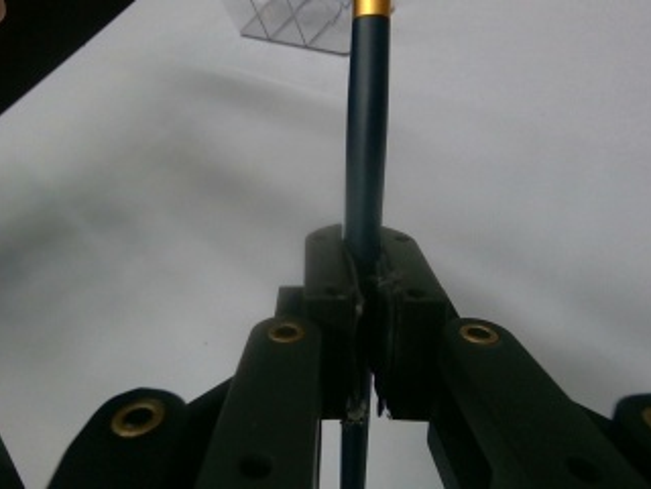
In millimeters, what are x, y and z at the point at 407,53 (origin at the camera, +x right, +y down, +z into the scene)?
(53, -123, 287)

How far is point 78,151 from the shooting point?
0.359 m

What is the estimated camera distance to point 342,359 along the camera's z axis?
0.253 feet

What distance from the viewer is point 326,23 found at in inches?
11.70

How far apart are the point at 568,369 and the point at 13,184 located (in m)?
0.421

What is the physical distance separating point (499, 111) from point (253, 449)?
0.233 m

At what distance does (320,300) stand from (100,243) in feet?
0.850

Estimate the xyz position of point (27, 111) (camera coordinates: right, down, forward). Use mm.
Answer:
(-302, -135, 436)

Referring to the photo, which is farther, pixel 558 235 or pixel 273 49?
pixel 273 49

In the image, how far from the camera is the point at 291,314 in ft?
0.270

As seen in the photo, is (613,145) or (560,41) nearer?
(613,145)

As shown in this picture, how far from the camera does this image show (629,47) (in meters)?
0.232

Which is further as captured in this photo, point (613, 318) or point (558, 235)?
point (558, 235)

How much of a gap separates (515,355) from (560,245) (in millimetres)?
142

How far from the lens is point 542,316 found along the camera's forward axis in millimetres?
176

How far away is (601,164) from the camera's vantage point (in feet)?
0.665

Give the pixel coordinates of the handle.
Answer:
[365,153]

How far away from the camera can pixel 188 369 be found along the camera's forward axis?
21.6cm
